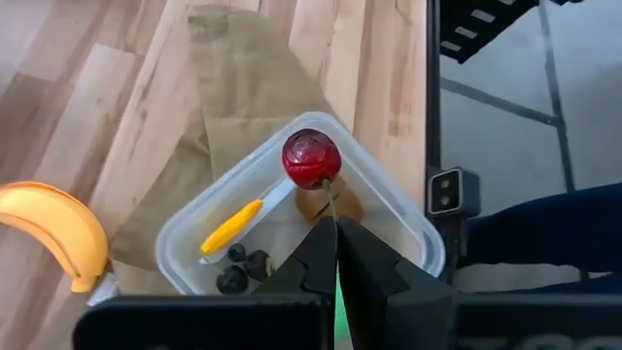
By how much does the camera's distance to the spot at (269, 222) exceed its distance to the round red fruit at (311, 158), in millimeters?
160 mm.
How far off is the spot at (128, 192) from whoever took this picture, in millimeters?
266 mm.
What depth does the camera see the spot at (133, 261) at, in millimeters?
248 mm.
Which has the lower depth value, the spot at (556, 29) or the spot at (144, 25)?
The spot at (144, 25).
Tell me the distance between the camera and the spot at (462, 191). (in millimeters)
309 mm.
